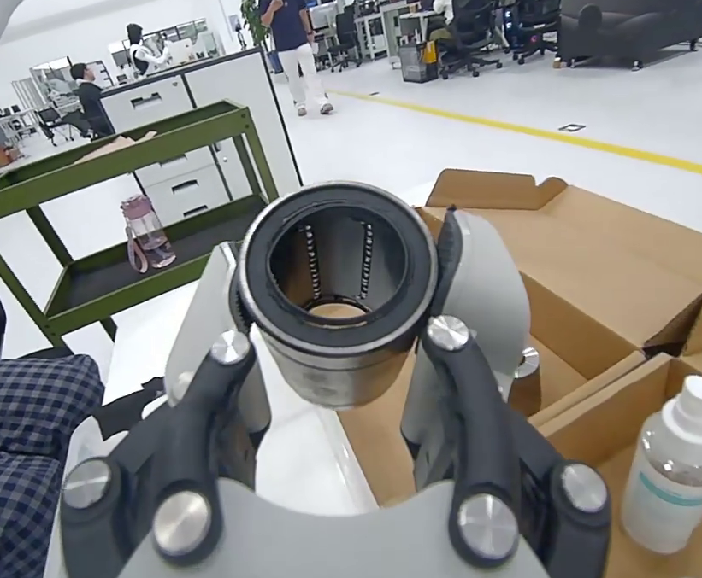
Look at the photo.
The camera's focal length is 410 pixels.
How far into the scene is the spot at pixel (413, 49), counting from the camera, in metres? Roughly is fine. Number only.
4.50
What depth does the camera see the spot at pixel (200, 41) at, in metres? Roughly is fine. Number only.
5.63
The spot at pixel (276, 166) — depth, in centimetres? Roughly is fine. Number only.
199
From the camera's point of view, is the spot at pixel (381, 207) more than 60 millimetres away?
Yes.
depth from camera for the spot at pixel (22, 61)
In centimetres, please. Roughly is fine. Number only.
532
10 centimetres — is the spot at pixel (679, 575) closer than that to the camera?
No.
